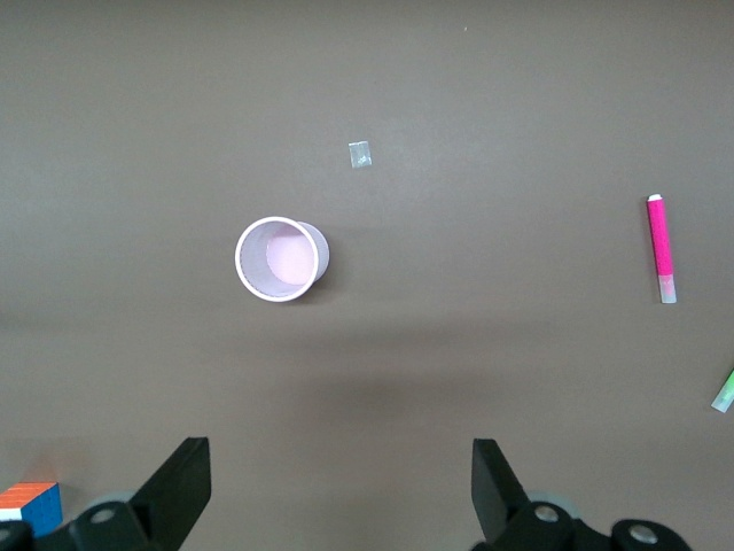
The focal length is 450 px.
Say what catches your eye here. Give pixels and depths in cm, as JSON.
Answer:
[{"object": "colored cube", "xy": [30, 505], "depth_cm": 58.3}, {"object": "pale pink cup", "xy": [279, 258], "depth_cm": 54.4}]

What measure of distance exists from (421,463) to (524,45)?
53.1 centimetres

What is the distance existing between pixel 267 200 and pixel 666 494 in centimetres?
63.8

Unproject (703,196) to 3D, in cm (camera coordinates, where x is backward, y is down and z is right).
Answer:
(-51.8, -9.8, 39.2)

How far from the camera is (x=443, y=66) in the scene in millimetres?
515

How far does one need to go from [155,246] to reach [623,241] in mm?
583

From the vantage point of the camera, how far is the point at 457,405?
0.576m

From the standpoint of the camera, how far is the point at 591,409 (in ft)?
1.853

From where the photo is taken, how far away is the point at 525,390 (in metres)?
0.567

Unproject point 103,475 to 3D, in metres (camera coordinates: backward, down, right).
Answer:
(-0.624, 0.277, -0.378)

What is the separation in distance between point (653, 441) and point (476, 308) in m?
0.287

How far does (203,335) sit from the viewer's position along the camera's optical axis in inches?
23.01

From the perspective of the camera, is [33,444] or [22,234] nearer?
[22,234]

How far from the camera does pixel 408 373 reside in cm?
57.4

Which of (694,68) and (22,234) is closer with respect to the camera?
(694,68)

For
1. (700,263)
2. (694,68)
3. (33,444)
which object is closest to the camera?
(694,68)

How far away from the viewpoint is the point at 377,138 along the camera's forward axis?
532mm

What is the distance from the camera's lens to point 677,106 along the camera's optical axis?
1.654 feet
